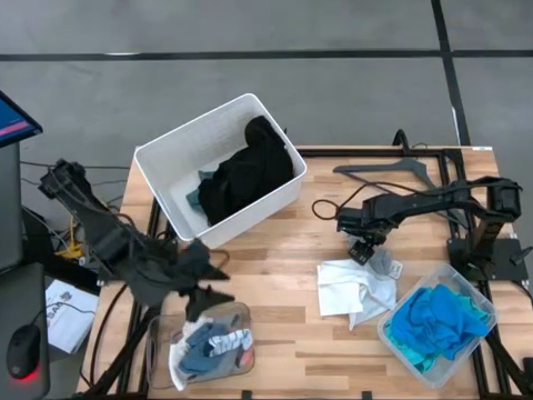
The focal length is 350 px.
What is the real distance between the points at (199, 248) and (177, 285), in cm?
8.2
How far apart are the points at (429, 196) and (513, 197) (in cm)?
15.4
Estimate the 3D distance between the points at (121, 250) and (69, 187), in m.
0.176
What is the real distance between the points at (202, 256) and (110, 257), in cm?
15.3
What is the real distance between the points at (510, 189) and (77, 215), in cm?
81.4
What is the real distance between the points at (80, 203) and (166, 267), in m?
0.195
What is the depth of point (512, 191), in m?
0.680
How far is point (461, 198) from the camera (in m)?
0.686
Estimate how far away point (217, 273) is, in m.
0.761
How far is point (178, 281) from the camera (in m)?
0.667
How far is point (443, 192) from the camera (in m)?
0.718
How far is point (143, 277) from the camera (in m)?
0.569
